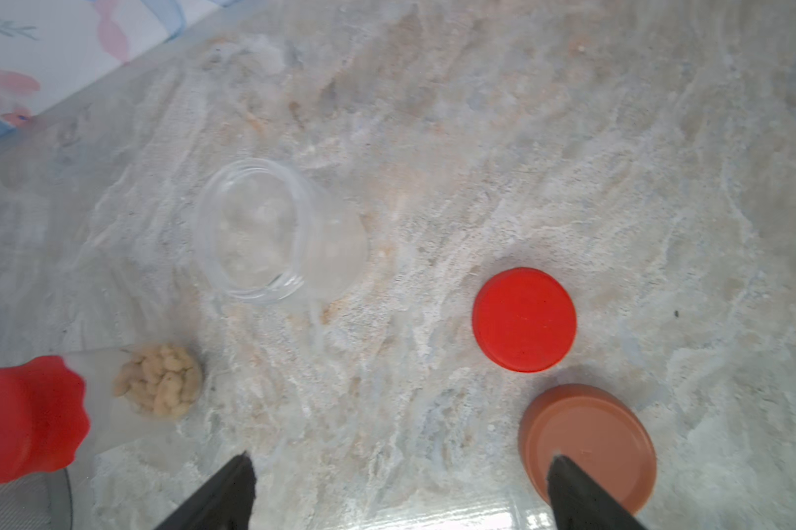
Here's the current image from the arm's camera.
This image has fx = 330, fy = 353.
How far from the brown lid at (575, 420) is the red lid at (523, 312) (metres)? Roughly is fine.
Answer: 0.08
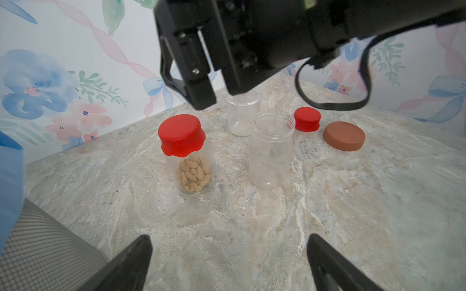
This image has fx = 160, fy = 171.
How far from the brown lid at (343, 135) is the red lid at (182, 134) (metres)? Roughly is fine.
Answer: 0.35
